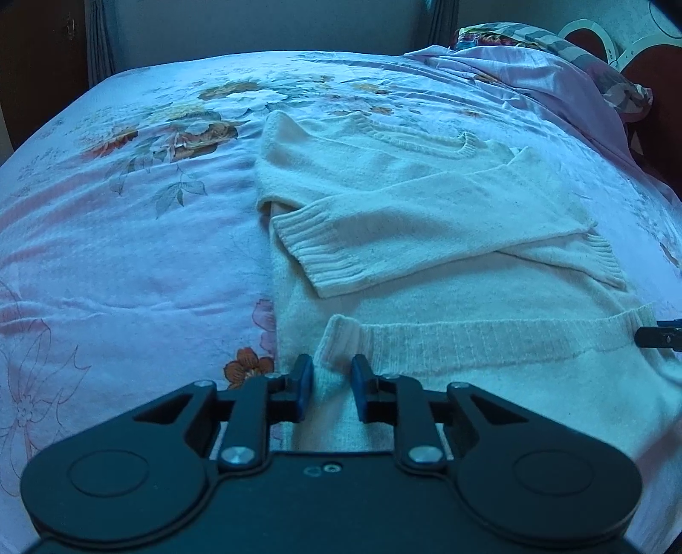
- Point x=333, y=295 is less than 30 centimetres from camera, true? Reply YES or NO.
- YES
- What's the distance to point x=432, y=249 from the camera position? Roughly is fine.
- 22 centimetres
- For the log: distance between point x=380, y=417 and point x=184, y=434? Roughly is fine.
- 7 centimetres
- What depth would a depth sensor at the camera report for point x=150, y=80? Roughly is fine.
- 64 centimetres
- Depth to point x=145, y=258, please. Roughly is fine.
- 21 centimetres
